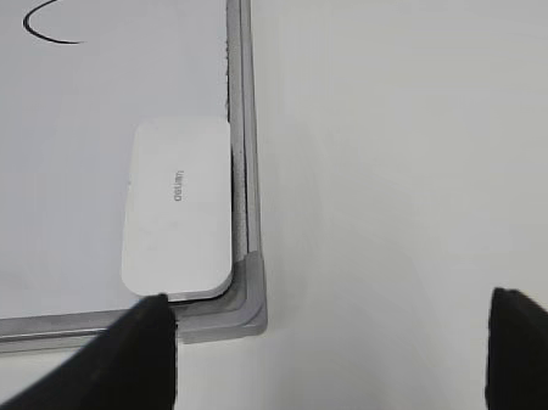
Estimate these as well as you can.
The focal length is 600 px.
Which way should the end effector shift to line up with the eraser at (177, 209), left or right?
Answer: Left.
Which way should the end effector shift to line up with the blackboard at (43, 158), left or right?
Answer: Left.
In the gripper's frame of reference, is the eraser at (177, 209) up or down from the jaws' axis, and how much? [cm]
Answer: Down: 7.3 cm.
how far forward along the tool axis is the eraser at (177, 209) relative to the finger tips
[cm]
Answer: 22.3 cm.
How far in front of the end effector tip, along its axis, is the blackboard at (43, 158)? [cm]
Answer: 28.3 cm.
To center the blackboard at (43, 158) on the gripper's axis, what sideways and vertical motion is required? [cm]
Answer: Left: 18.6 cm, down: 6.2 cm.
